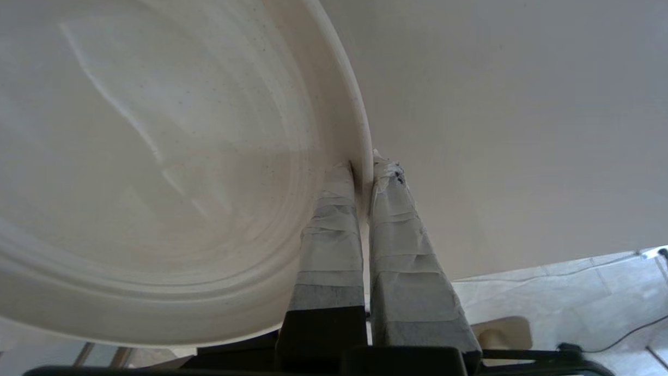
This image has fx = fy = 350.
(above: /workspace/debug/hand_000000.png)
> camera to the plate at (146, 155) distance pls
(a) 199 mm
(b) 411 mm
a
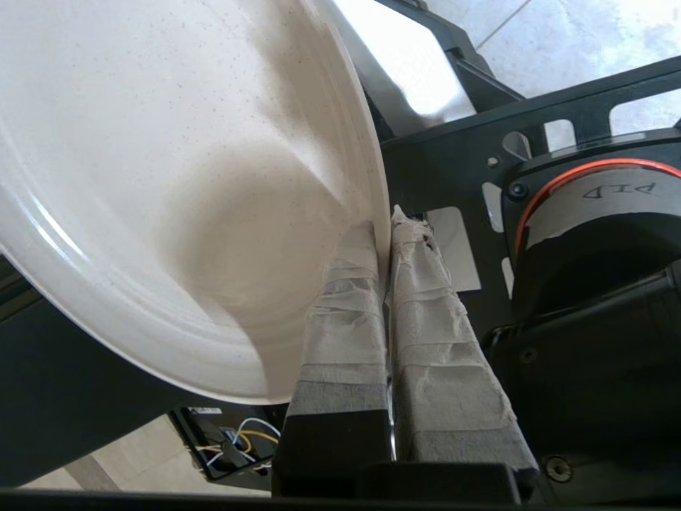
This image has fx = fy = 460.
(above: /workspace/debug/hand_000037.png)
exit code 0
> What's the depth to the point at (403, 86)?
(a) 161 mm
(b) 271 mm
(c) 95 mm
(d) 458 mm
d
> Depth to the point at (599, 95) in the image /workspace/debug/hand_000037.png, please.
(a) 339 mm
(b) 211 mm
b
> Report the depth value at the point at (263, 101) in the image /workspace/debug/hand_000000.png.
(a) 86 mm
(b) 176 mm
b
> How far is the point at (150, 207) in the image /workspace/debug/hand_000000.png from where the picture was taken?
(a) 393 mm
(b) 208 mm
b
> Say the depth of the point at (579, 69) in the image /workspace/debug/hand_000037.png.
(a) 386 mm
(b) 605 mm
b
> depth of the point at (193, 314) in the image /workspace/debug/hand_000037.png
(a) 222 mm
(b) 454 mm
a
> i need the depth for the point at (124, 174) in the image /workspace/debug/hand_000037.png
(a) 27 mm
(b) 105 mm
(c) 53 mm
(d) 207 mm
d
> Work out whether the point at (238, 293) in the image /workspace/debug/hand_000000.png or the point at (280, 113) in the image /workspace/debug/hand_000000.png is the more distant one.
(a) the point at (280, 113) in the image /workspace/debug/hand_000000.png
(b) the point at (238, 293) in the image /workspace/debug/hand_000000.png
b
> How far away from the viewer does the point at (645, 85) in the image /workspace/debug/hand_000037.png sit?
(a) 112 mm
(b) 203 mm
b
